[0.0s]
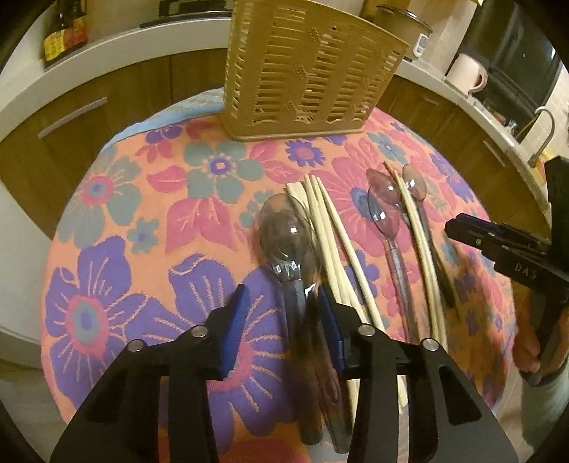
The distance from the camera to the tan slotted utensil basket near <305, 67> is 146 millimeters.
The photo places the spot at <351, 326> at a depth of 81 millimeters.
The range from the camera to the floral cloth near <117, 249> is 120 millimeters.
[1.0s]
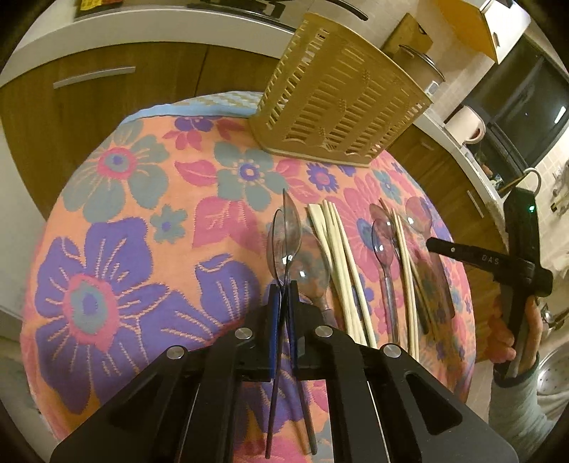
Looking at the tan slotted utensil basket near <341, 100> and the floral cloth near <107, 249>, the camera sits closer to the floral cloth.
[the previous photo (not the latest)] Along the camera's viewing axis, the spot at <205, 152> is 179 millimeters out.
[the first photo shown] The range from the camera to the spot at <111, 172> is 146 millimeters.
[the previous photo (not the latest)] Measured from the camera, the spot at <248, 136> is 195 millimeters away.
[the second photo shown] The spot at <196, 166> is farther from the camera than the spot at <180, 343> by 61 millimeters.
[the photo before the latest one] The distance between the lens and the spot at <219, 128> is 201 millimeters.
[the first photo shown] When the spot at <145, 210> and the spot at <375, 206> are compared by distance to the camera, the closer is the spot at <145, 210>.
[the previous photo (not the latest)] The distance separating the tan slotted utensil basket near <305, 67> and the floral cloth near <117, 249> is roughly 205 millimeters.
